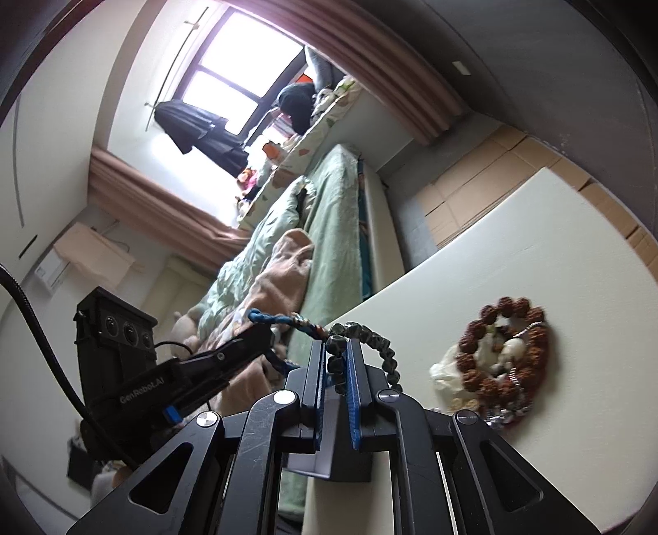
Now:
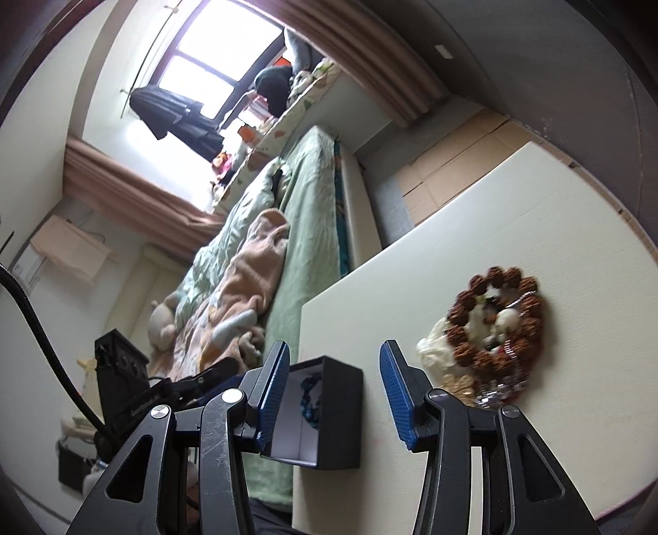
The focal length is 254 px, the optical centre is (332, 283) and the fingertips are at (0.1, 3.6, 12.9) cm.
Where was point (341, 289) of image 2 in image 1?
[362, 312]
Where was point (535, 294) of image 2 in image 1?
[541, 324]
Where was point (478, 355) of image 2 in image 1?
[484, 382]
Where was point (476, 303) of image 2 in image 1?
[486, 332]
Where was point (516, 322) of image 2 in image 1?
[522, 351]
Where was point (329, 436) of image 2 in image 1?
[343, 451]
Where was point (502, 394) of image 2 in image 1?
[504, 418]
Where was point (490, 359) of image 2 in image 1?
[495, 386]
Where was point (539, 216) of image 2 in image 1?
[550, 246]
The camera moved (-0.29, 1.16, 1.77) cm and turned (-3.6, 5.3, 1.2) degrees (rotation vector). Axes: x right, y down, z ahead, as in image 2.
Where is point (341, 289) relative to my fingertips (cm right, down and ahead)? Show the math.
Same point in image 1: (362, 312)
Lens distortion: small
Corrected for the turn = (362, 312) rotated by (3.6, -5.3, -1.2) degrees = (339, 295)
Parallax in y = 295 - 289 = 6 px, too small to triangulate
Depth ~ 37.2 cm
Right of the camera = (x - centre x) * depth / focal length = (341 - 332) * 37.2 / 254 = 1.3 cm
Down from the camera = (y - centre y) * depth / focal length = (289 - 283) * 37.2 / 254 = 0.9 cm
Offset = (right, down, depth) - fingertips = (1.3, 0.9, 37.2) - (0.1, 3.6, 12.9) = (1.2, -2.7, 24.3) cm
Is that point where the fingertips would close? no
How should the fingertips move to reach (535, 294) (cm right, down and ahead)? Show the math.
Same point in image 1: (541, 324)
Lens distortion: too large to triangulate
Depth ~ 15.0 cm
Right of the camera ~ 15.7 cm
Down from the camera ~ 0.8 cm
Offset = (right, down, depth) - fingertips = (15.7, 0.8, 15.0) - (0.1, 3.6, 12.9) = (15.6, -2.8, 2.1) cm
Is that point where the fingertips would close? no
